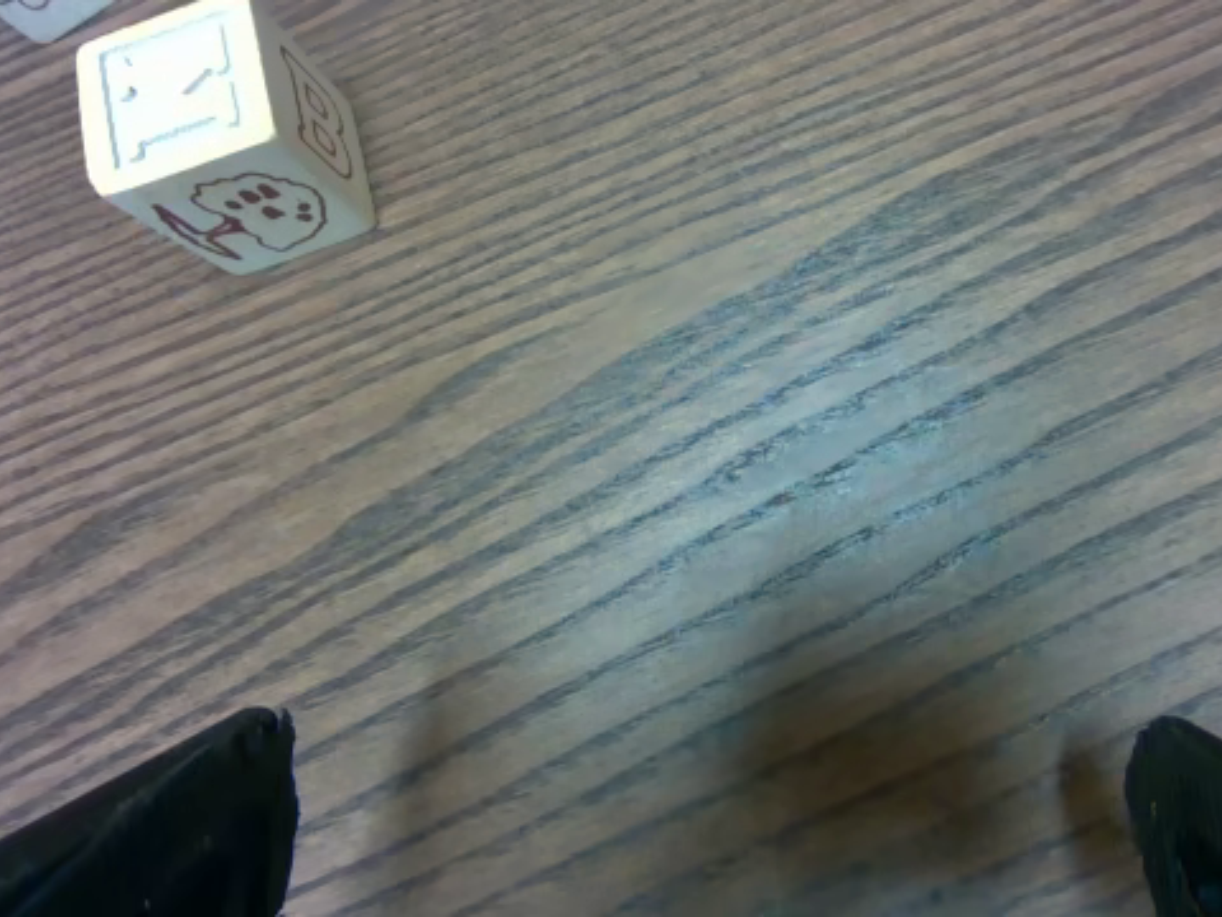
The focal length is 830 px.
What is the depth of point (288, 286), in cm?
15.5
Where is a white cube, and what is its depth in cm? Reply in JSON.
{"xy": [220, 136], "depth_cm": 12.6}
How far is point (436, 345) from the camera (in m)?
0.148
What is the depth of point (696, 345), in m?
0.142
